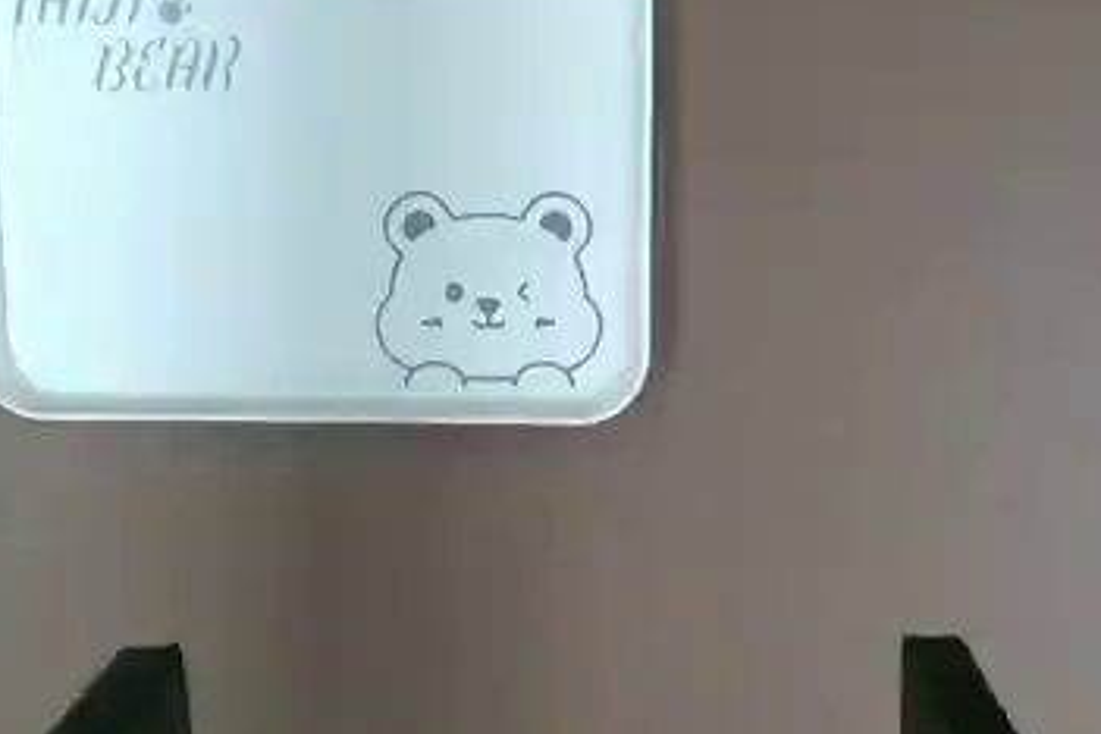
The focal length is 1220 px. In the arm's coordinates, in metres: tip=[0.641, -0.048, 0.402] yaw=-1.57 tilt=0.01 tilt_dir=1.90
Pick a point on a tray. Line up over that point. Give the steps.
Tray: pixel (293, 170)
Spot straight below the gripper: (613, 239)
Gap right in the image ≈ -0.143 m
Gap up in the image ≈ 0.032 m
Image right, in the arm's axes = (cos(yaw), sin(yaw)) = (cos(-1.57), sin(-1.57)) = (0.001, -1.000)
Image up, in the arm's axes = (-sin(yaw), cos(yaw)) = (1.000, 0.001)
Move = gap right × image right + gap up × image up = -0.143 × (0.001, -1.000) + 0.032 × (1.000, 0.001) = (0.032, 0.143) m
New position = tip + move = (0.641, -0.048) + (0.032, 0.143) = (0.673, 0.095) m
Distance to move = √(0.032² + 0.143²) = 0.147 m
Lined up to begin with (within 0.02 m)? 0.147 ≥ 0.02, so no
